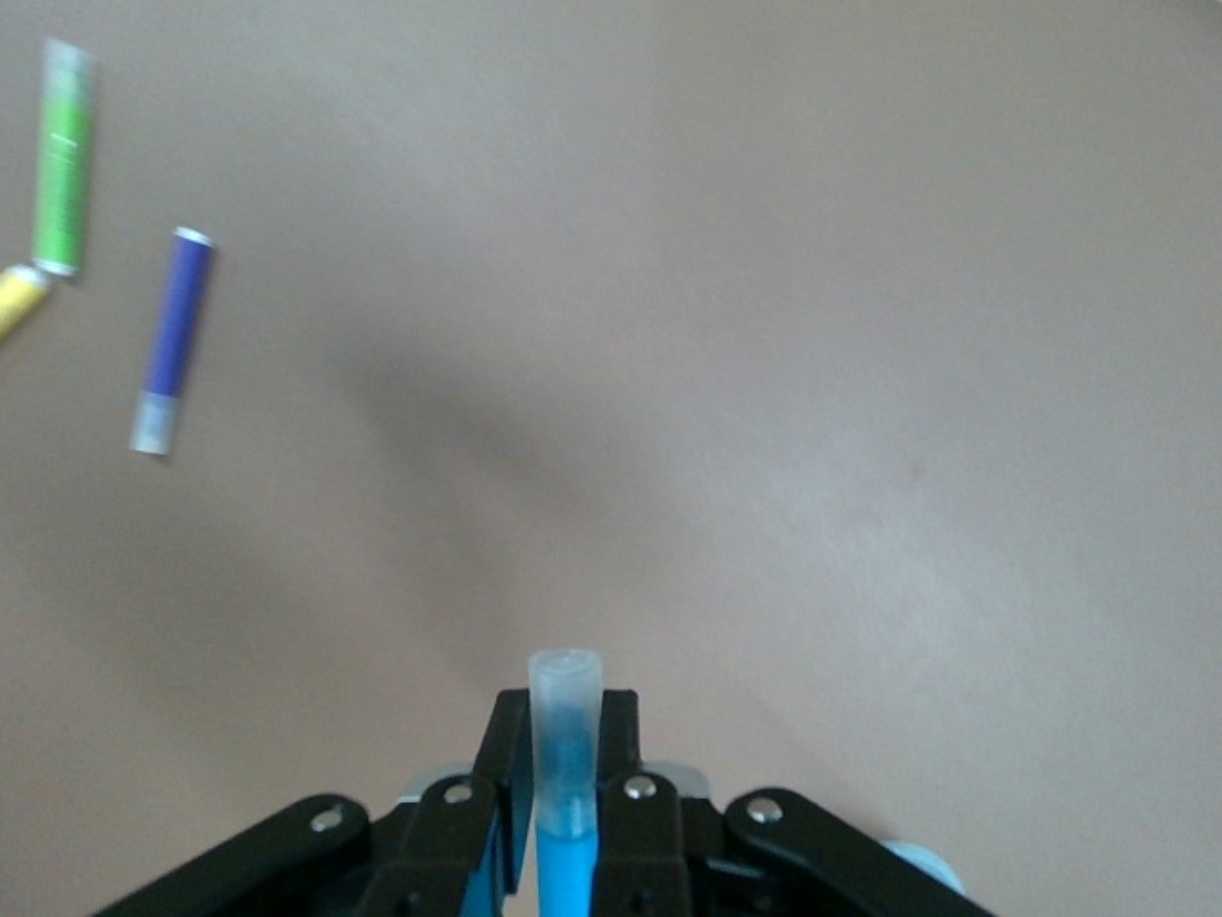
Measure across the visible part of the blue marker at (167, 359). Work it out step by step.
Actual size ≈ 13.2 cm
Endpoints: (148, 451), (196, 231)
Size in the image = √((196 − 148)² + (451 − 231)²) = 225 px
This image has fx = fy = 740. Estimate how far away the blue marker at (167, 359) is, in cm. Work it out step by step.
Depth = focal length × actual size / size in the image = 740 × 13.2 / 225 = 43.4 cm
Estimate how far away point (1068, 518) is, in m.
0.40
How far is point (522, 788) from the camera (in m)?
0.14
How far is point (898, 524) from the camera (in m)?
0.40
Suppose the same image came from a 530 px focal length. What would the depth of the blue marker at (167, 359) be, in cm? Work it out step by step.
Depth = focal length × actual size / size in the image = 530 × 13.2 / 225 = 31.1 cm
